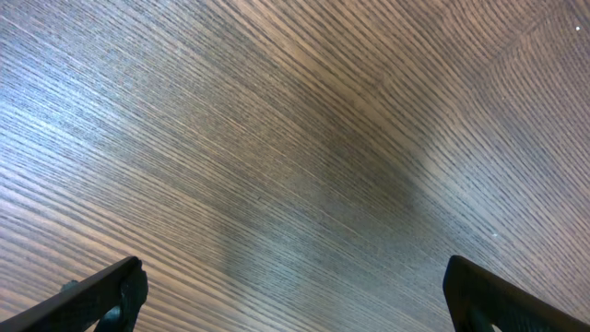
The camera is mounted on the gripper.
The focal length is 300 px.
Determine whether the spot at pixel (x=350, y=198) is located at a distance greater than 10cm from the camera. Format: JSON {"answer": true}
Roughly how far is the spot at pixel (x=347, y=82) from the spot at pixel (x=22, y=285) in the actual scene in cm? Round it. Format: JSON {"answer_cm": 22}
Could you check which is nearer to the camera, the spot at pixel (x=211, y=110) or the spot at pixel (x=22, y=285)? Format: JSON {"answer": "spot at pixel (x=211, y=110)"}
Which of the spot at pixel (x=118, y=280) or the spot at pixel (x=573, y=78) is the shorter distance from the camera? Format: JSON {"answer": "spot at pixel (x=118, y=280)"}
